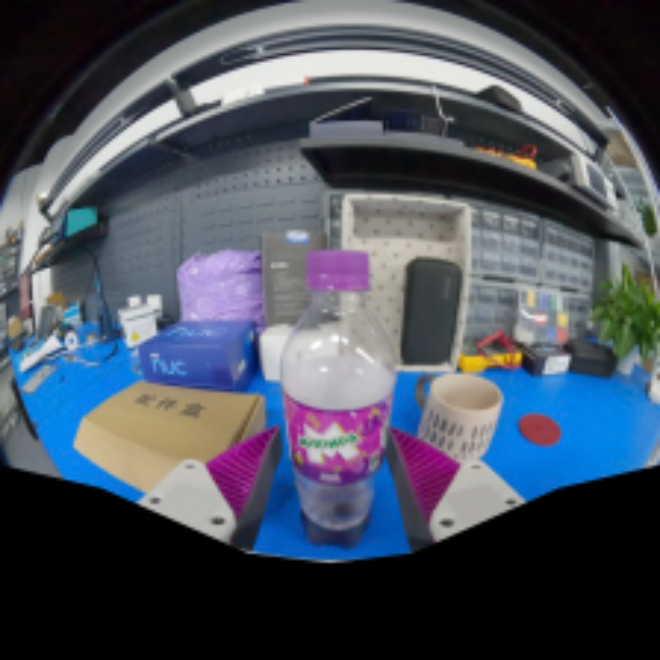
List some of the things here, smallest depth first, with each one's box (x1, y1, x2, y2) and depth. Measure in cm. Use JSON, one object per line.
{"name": "purple-capped plastic bottle", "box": [280, 250, 395, 548], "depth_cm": 10.8}
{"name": "brown cardboard box", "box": [74, 383, 265, 492], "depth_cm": 20.5}
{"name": "beige patterned mug", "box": [415, 374, 504, 463], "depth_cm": 23.2}
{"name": "blue NUC box", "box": [138, 321, 256, 392], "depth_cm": 37.0}
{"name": "black rectangular case", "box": [401, 259, 463, 365], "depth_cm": 45.8}
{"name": "dark gray box", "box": [262, 230, 327, 327], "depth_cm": 49.6}
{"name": "purple plastic bag", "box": [177, 250, 265, 333], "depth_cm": 52.2}

